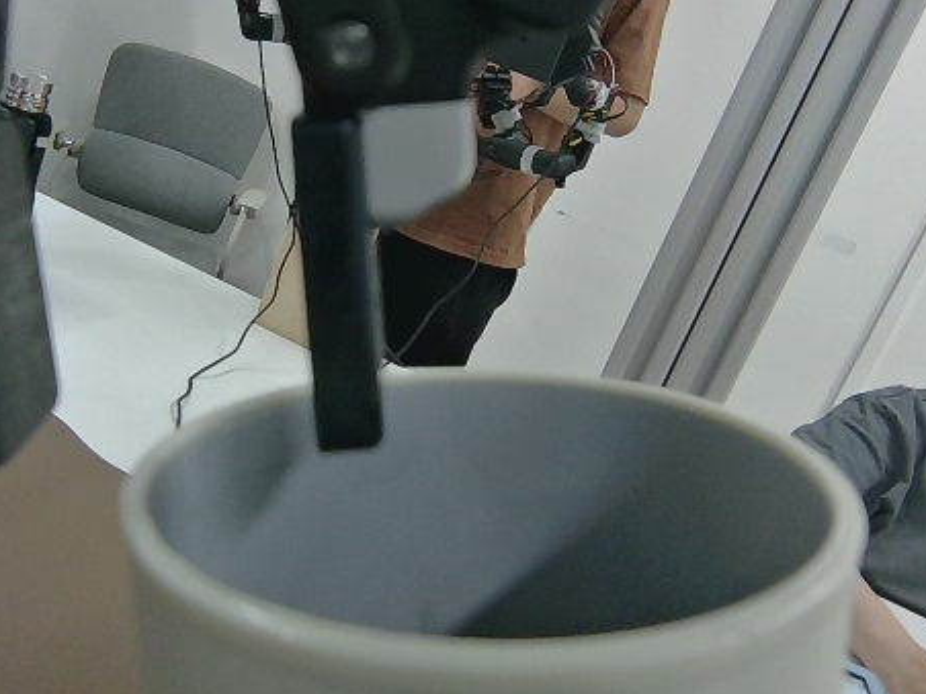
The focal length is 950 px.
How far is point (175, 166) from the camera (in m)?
2.44
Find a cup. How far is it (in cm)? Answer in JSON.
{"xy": [601, 566], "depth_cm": 14.7}
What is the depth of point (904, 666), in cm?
92.0
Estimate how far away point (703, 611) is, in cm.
13.5
